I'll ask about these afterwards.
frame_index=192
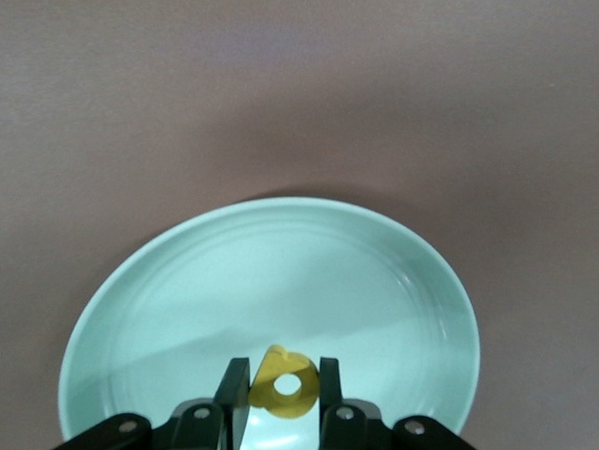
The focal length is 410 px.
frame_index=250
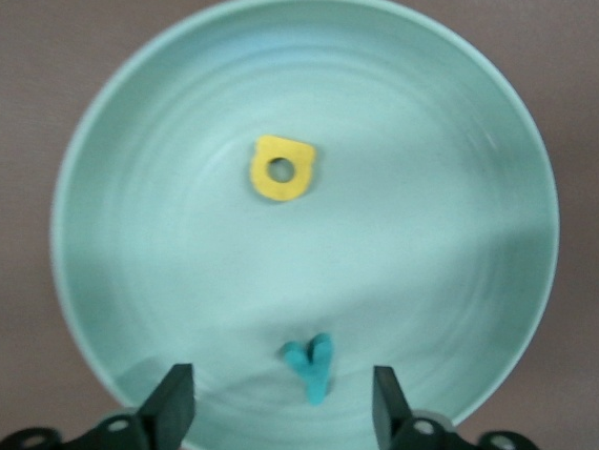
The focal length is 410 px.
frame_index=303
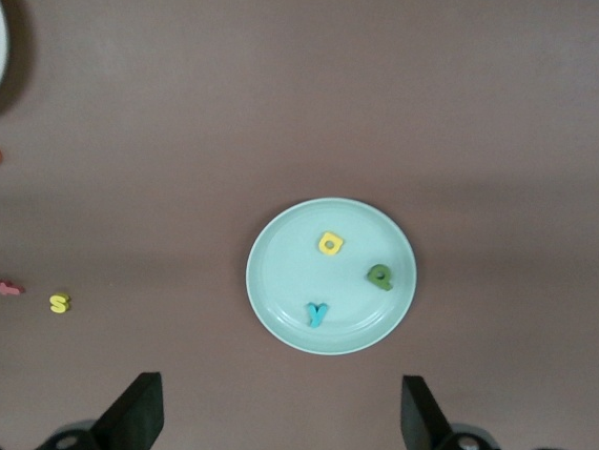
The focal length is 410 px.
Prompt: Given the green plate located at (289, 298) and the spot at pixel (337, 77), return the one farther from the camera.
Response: Farther: the green plate located at (289, 298)

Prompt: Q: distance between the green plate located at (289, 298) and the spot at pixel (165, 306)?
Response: ~161 millimeters

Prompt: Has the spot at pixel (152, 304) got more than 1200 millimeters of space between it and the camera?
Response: No.

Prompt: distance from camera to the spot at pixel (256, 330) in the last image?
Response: It's 526 millimeters away.

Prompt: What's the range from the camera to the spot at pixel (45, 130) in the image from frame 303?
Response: The depth is 470 millimeters.

